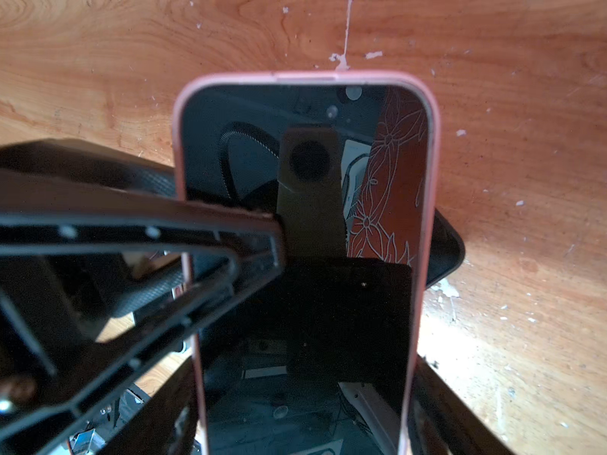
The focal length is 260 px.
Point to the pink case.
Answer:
(434, 157)

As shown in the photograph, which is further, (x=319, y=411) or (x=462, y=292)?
(x=462, y=292)

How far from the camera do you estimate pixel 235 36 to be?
19.1 centimetres

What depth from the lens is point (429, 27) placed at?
142 millimetres

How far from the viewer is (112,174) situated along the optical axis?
0.275 feet

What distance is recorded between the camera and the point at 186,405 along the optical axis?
0.264 feet

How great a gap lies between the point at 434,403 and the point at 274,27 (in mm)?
216

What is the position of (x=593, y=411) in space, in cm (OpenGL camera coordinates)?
(15.5, -9.2, -13.9)

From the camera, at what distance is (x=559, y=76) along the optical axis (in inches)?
4.88

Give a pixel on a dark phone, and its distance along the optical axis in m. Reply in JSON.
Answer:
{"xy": [446, 251], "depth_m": 0.145}

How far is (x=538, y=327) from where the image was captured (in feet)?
0.47

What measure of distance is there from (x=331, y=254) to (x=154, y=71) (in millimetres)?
252

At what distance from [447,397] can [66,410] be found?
97mm

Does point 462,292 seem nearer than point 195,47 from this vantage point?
Yes

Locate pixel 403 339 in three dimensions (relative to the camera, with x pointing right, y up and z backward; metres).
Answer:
(0.032, -0.033, -0.082)

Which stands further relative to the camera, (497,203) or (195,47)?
(195,47)

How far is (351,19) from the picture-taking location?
157 millimetres

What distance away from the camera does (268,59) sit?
184mm

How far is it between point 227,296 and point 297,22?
0.18 metres
